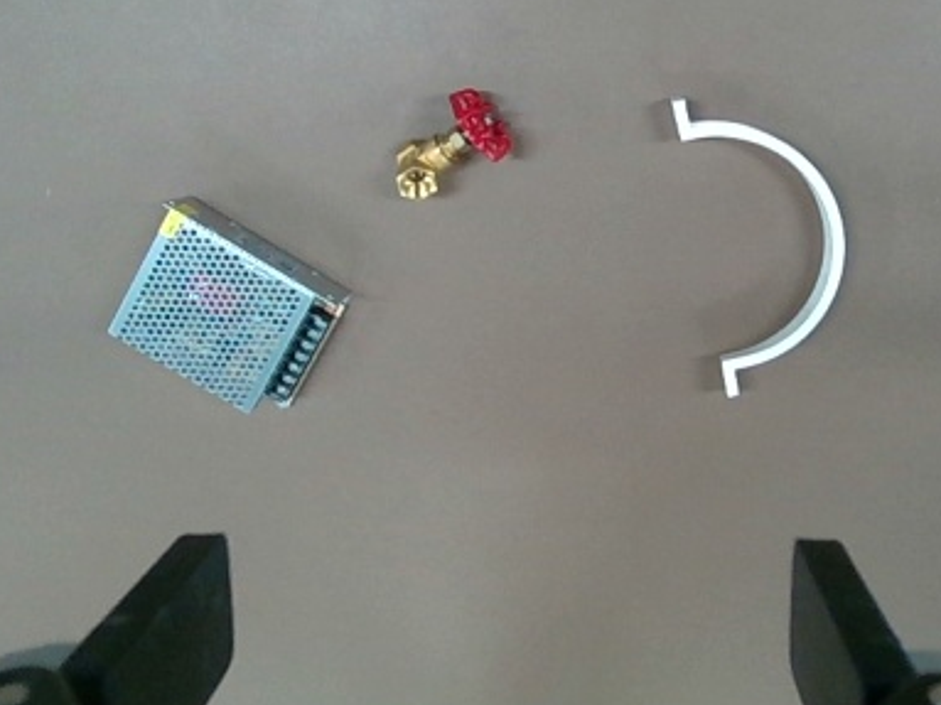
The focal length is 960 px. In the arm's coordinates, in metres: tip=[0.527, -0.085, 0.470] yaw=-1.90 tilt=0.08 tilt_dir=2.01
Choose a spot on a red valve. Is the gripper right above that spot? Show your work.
Red valve: pixel (477, 121)
Spot straight below the gripper: (594, 224)
Offset right in the image ≈ -0.069 m
Offset up in the image ≈ 0.071 m
Image right, in the arm's axes = (cos(yaw), sin(yaw)) = (cos(-1.90), sin(-1.90)) = (-0.323, -0.946)
Image up, in the arm's axes = (-sin(yaw), cos(yaw)) = (0.946, -0.323)
Move = offset right × image right + offset up × image up = -0.069 × (-0.323, -0.946) + 0.071 × (0.946, -0.323) = (0.089, 0.042) m
New position = tip + move = (0.527, -0.085) + (0.089, 0.042) = (0.616, -0.043) m
Distance to move = √(0.089² + 0.042²) = 0.098 m
Lined up (within 0.02 m)? 0.098 ≥ 0.02, so no
